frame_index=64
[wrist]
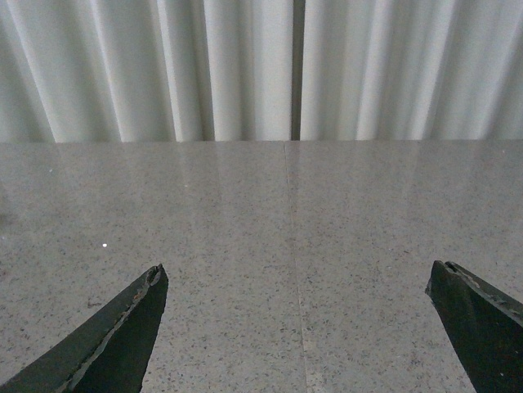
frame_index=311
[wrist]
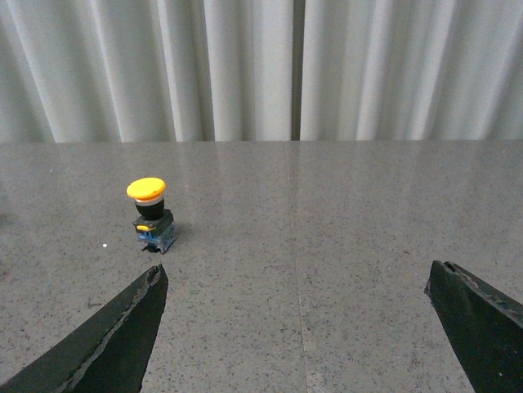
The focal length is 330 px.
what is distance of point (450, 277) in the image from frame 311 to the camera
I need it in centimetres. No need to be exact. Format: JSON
{"value_cm": 9}
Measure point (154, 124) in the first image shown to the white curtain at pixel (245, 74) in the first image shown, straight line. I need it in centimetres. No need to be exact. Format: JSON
{"value_cm": 22}
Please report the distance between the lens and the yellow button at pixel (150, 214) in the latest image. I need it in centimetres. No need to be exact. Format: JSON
{"value_cm": 33}
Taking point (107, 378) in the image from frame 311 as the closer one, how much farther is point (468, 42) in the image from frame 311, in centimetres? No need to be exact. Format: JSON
{"value_cm": 53}
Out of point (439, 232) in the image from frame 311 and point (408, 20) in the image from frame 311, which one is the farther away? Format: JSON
{"value": "point (408, 20) in the image from frame 311"}
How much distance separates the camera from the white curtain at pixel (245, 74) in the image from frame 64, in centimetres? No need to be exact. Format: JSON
{"value_cm": 64}
